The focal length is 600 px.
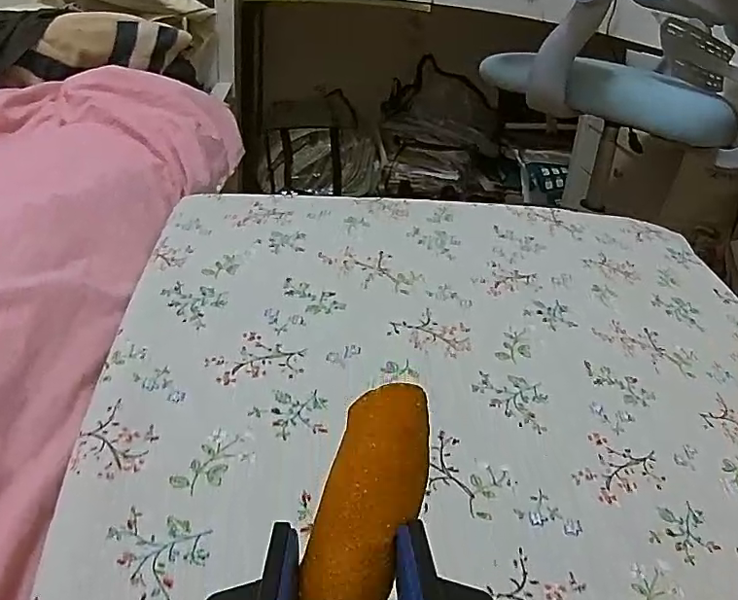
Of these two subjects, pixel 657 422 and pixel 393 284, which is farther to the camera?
pixel 393 284

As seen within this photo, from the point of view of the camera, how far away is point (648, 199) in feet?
3.72

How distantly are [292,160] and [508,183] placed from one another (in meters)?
0.61

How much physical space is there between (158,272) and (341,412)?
0.611 ft

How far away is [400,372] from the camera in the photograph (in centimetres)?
34.5

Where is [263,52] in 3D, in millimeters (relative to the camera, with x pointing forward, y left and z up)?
(1681, 303, 755)

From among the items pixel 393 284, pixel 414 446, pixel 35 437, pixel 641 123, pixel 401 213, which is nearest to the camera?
pixel 414 446

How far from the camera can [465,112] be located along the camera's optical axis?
1733 mm

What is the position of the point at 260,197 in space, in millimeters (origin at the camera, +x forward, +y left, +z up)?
(539, 98, 95)

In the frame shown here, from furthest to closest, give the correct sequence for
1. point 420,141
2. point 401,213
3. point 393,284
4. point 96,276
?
point 420,141 > point 401,213 > point 393,284 > point 96,276

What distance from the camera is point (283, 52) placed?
66.49 inches

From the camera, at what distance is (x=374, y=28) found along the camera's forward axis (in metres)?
1.68

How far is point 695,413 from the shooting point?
0.34 m

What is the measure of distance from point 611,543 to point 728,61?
2.672ft

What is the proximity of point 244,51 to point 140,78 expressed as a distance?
2.287 ft

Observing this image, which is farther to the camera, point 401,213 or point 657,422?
point 401,213

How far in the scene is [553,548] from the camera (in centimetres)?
24.4

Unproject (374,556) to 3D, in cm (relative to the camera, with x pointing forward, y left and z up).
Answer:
(10.9, -0.1, -5.0)

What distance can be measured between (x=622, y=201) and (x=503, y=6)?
510mm

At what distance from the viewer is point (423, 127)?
165.3cm

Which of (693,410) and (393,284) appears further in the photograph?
(393,284)

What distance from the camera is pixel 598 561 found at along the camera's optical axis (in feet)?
0.78

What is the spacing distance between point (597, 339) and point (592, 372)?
43 mm
